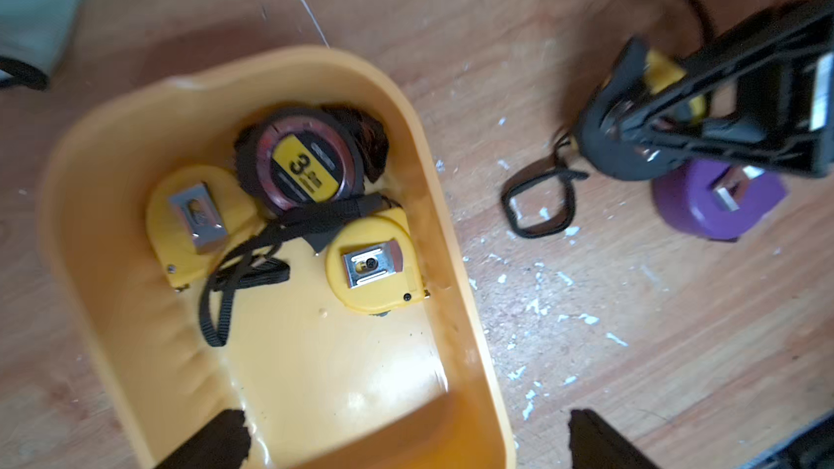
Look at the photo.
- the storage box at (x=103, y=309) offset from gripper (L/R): 133 mm to the left
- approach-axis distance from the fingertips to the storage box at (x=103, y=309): 57 mm
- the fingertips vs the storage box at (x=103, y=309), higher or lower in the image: lower
